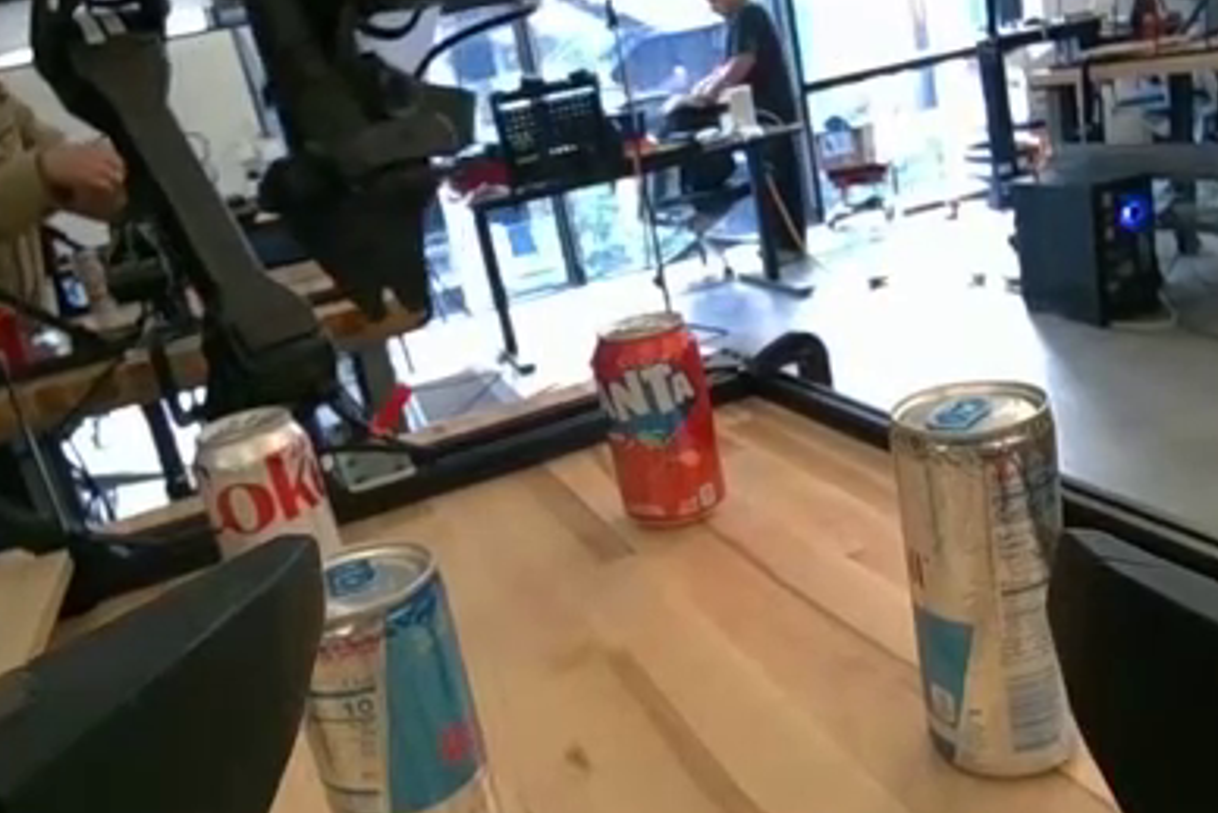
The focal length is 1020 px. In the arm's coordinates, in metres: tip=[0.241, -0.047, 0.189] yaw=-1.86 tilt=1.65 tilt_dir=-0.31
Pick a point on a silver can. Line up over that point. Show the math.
Silver can: pixel (971, 431)
Going straight down, the gripper lands: below the image
Gap right in the image ≈ 0.094 m
Gap up in the image ≈ 0.214 m
Image right, in the arm's axes = (cos(yaw), sin(yaw)) = (cos(-1.86), sin(-1.86)) = (-0.285, -0.958)
Image up, in the arm's axes = (-sin(yaw), cos(yaw)) = (0.958, -0.285)
Move = gap right * image right + gap up * image up = 0.094 * (-0.285, -0.958) + 0.214 * (0.958, -0.285) = (0.178, -0.151) m
Goal = tip + move = (0.241, -0.047) + (0.178, -0.151) = (0.419, -0.198) m
Length of the move = sqrt(0.178^2 + (-0.151)^2) = 0.233 m
Lined up to begin with (within 0.02 m)? 0.233 >= 0.02, so no
